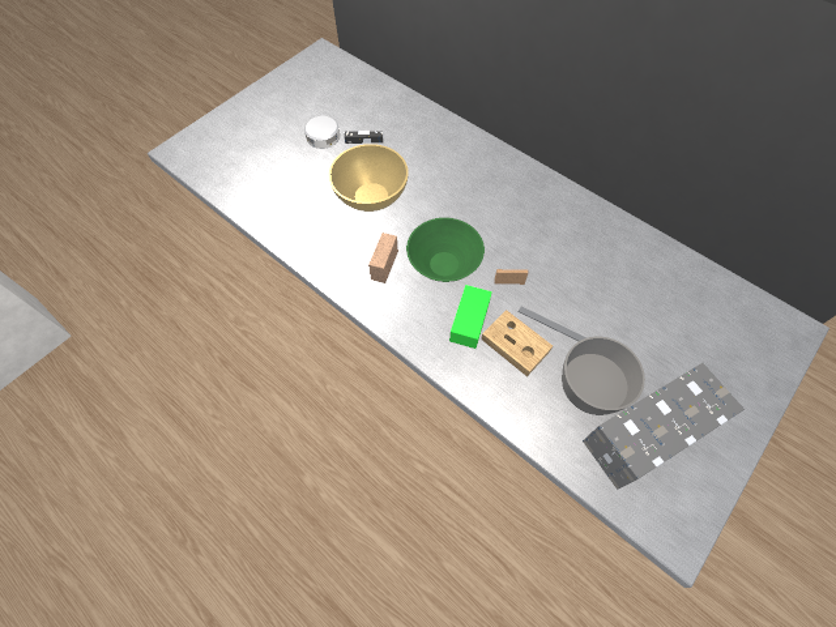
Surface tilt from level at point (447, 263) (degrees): 0°
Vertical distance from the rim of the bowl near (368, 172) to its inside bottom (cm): 7.4 cm
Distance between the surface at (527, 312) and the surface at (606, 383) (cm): 20.4 cm
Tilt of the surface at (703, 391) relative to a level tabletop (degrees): 0°
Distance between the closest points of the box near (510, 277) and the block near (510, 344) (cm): 7.6 cm
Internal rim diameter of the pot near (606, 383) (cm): 13.4 cm
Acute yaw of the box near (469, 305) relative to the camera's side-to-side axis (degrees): 72°
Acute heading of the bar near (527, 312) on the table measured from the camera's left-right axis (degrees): 31°
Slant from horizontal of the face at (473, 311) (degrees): 0°
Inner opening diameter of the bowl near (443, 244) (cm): 15.2 cm
